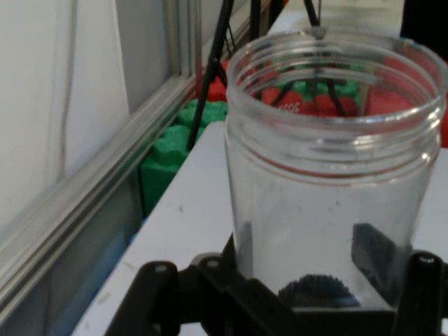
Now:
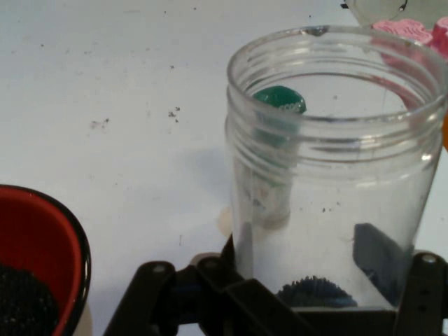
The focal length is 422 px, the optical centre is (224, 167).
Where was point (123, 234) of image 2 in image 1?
out of view
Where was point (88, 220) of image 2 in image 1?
out of view
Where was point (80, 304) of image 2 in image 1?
out of view
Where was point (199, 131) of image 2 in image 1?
out of view
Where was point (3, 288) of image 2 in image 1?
out of view
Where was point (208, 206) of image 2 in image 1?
out of view
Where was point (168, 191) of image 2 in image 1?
out of view
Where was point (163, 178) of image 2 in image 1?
out of view
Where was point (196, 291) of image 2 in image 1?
moved
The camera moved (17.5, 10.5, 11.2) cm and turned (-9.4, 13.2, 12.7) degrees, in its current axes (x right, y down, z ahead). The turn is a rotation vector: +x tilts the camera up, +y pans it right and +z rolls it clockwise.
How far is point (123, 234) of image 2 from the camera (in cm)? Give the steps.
In image 1: out of view, so can't triangulate
Depth by eye: about 30.9 cm
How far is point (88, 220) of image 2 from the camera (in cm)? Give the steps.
In image 1: out of view, so can't triangulate
Depth by eye: about 32.2 cm
